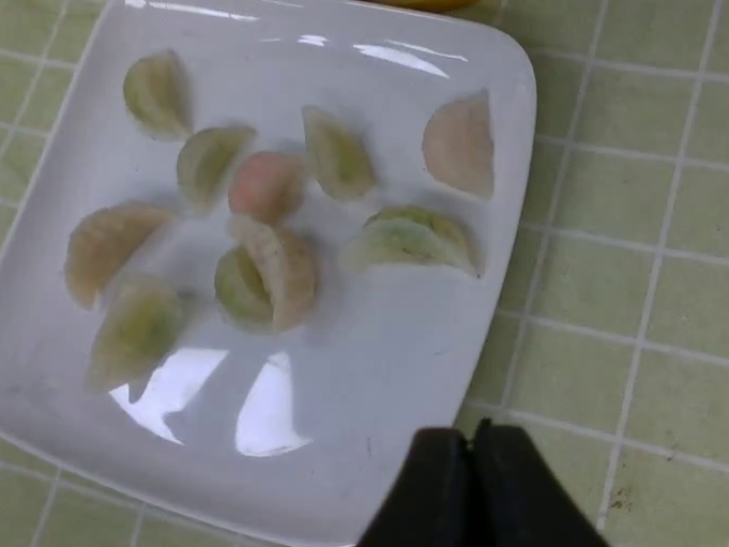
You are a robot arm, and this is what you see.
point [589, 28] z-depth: 0.419 m.
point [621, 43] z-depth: 0.414 m.
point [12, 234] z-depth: 0.473 m.
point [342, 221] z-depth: 0.430 m.
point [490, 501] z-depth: 0.096 m.
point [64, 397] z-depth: 0.451 m.
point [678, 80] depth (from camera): 0.401 m.
